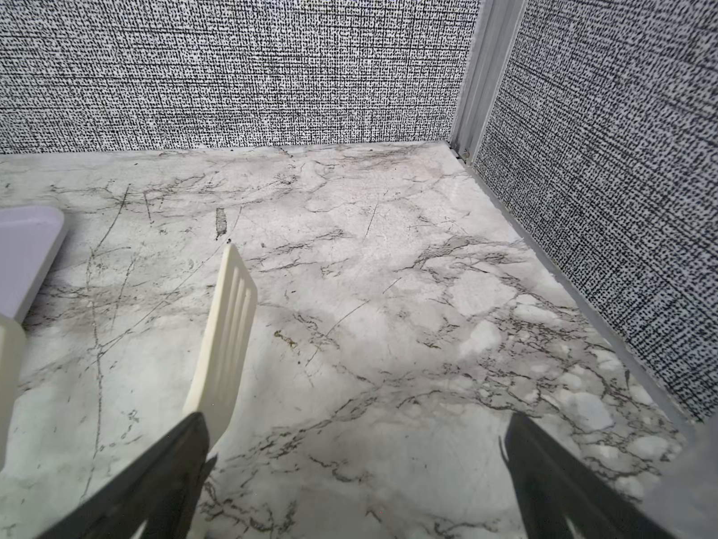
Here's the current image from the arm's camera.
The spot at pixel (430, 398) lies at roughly 7.3in from the camera.
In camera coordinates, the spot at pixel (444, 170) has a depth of 15.1in.
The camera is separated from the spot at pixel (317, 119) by 15.0in.
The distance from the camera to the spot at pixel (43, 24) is 11.6in.
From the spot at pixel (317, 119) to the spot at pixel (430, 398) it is 13.2in.
